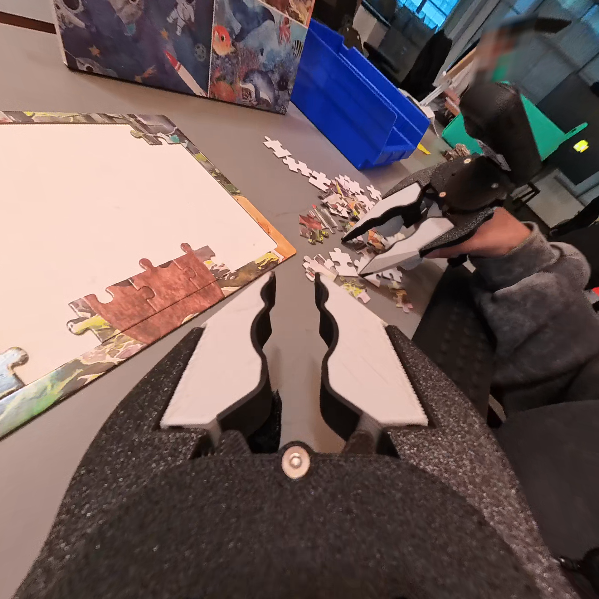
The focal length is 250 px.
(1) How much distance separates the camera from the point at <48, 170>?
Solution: Looks like 18.5 centimetres.
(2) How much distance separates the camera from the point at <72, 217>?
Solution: Looks like 17.6 centimetres.
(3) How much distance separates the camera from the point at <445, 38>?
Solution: Looks like 232.8 centimetres.
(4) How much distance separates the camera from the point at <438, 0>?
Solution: Looks like 443.4 centimetres.
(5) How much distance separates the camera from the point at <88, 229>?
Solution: Looks like 17.7 centimetres.
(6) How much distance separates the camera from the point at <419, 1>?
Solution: Looks like 440.9 centimetres.
